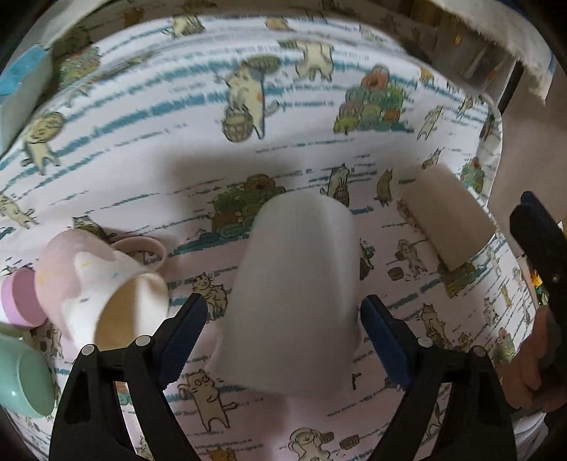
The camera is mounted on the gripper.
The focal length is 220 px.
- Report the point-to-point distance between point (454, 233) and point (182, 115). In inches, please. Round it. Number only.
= 10
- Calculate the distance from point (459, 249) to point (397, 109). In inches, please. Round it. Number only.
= 6
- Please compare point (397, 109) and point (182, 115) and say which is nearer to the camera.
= point (182, 115)
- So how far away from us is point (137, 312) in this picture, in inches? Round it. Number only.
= 5
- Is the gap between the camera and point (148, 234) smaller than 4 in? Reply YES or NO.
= NO
